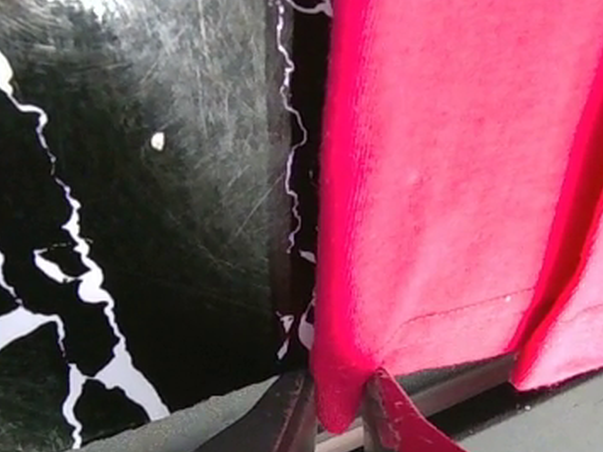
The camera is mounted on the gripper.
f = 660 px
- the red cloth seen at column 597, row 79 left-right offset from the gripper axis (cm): 5.2 to the right
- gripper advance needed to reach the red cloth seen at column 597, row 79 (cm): 3.6
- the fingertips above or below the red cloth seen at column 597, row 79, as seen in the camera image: below
